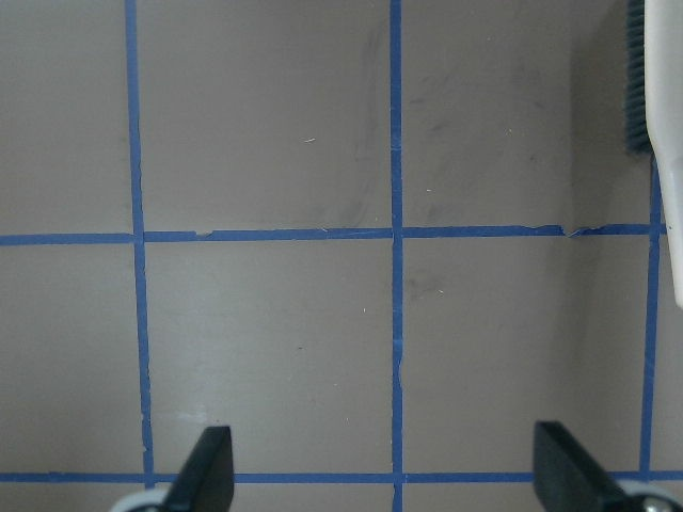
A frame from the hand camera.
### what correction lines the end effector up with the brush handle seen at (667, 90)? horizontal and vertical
9.6 inches to the right; 6.5 inches up

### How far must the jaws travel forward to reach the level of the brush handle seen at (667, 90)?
Roughly 9.9 inches

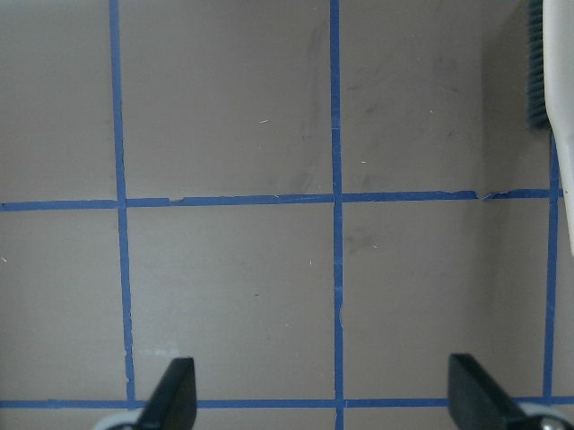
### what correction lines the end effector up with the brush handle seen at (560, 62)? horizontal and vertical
9.6 inches to the right; 7.0 inches up

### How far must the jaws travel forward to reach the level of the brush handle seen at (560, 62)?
Roughly 10.0 inches

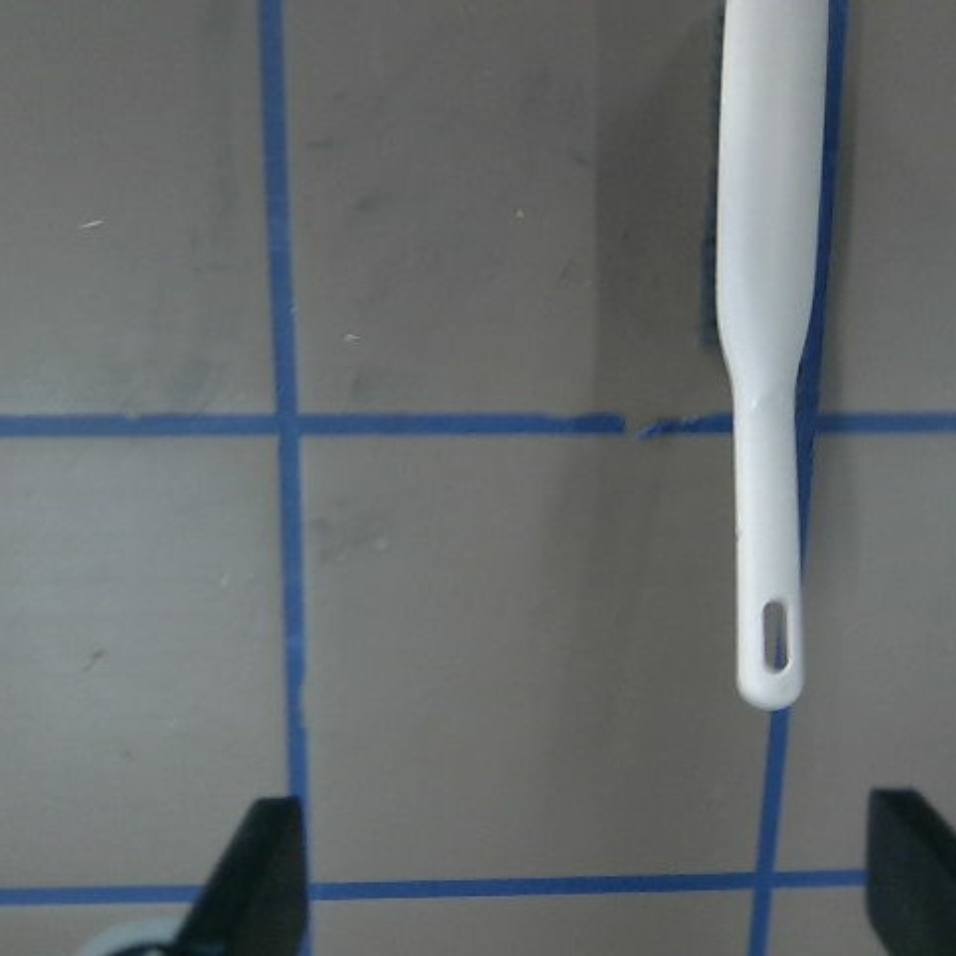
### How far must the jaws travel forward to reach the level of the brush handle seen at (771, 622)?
Roughly 8.3 inches

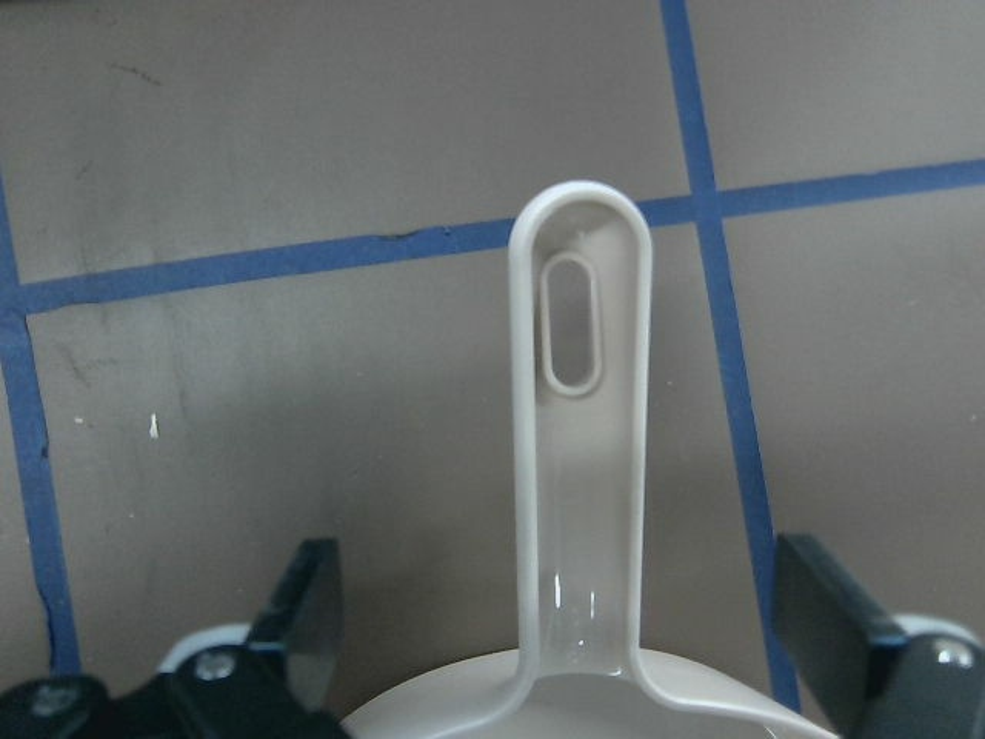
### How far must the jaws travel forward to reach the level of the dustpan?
Roughly 2.8 inches

